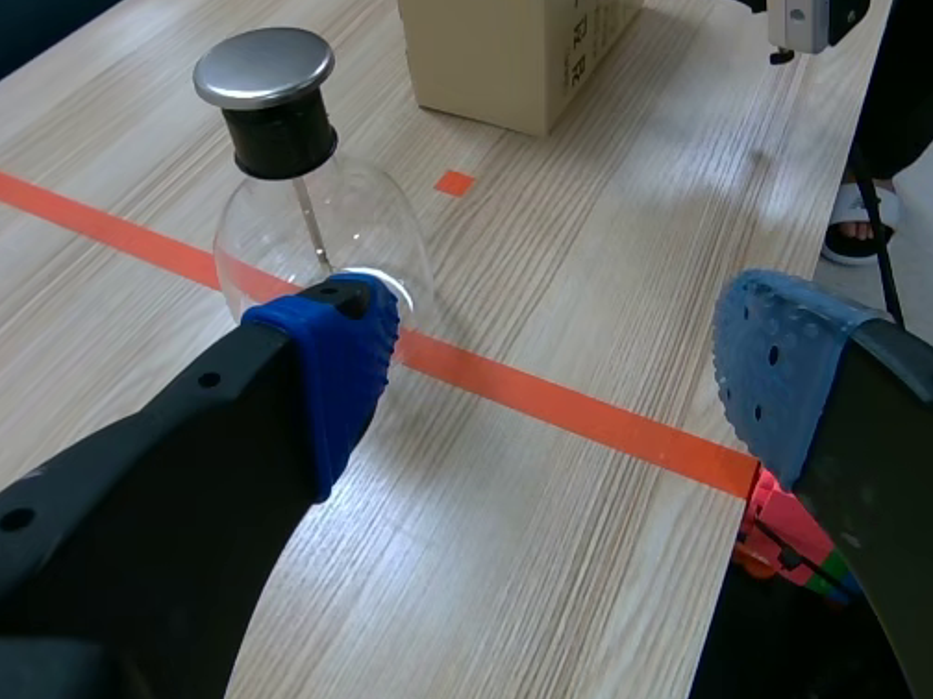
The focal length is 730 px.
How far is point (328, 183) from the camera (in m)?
0.288
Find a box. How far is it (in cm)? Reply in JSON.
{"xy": [502, 47], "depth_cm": 42.2}
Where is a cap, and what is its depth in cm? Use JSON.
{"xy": [263, 76], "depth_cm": 24.8}
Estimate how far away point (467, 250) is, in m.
0.397
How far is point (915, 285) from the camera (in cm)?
130.0
